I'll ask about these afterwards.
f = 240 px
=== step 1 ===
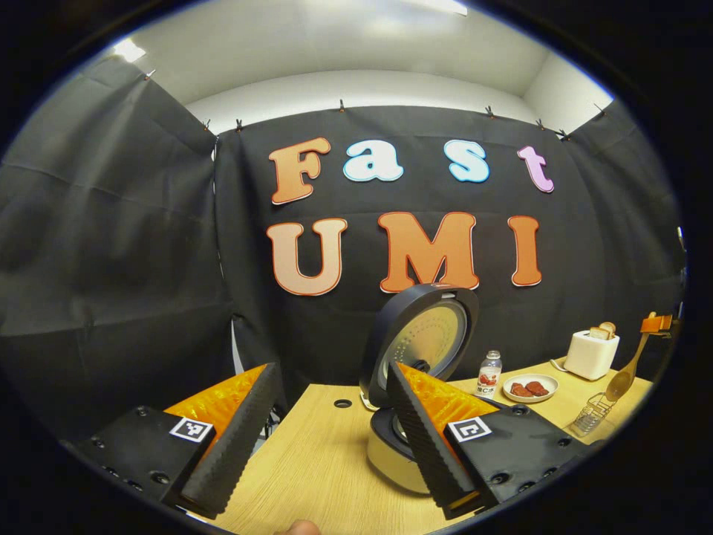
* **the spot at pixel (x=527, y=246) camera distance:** 78.5cm
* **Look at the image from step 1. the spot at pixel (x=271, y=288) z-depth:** 93.0cm
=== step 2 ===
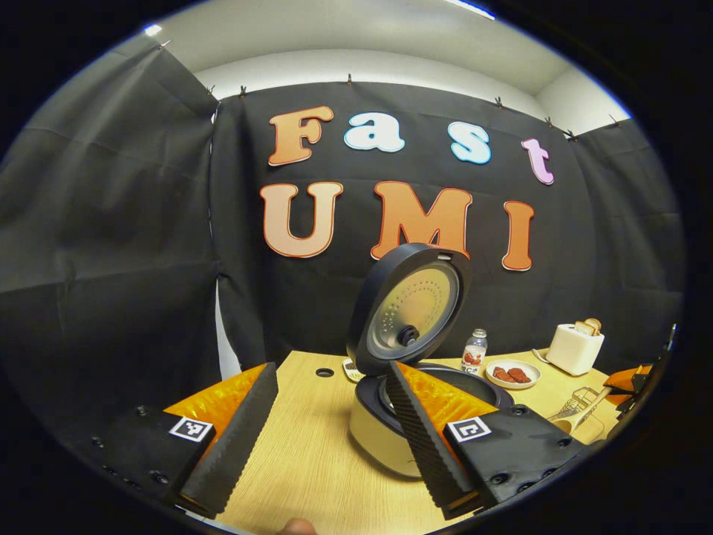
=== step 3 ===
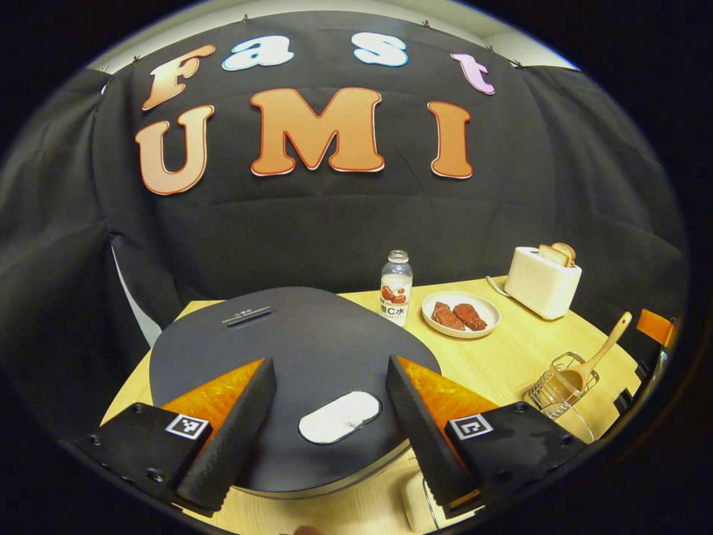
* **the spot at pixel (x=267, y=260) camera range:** 67.0cm
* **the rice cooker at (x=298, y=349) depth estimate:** 17.3cm
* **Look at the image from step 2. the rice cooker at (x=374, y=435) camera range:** 28.1cm
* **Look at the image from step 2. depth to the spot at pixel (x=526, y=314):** 81.4cm
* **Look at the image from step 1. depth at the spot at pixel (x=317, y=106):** 94.3cm
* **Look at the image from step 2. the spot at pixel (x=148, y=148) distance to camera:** 44.6cm
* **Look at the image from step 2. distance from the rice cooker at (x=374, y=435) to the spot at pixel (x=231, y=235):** 91.7cm
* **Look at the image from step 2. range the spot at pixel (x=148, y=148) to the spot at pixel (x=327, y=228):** 73.3cm
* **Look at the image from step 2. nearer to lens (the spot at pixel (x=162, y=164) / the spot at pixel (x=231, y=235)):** The spot at pixel (x=162, y=164)
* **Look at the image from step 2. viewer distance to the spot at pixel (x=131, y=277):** 43.8cm
